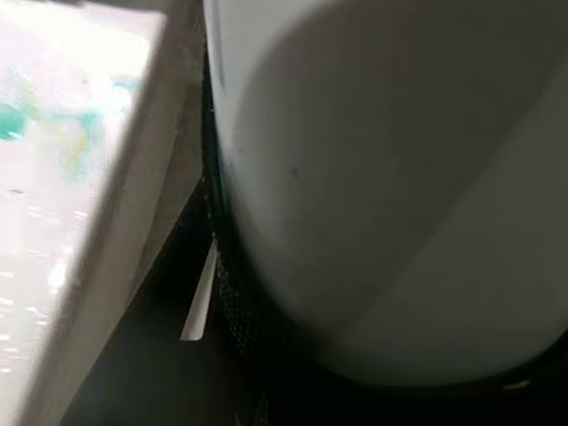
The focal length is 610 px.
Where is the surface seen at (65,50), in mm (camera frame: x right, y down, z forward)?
(-128, -95, 352)

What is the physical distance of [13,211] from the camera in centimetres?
33.2

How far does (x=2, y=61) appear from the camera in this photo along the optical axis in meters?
0.348

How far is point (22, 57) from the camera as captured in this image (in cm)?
34.9

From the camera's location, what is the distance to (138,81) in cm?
35.3

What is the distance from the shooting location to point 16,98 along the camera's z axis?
34.4 cm

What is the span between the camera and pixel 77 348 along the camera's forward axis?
358 mm

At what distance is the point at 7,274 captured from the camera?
1.065 feet

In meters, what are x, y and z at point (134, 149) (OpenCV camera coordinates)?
(-0.090, -0.039, 0.365)

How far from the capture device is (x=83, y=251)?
333mm

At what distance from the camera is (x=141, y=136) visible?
1.213ft
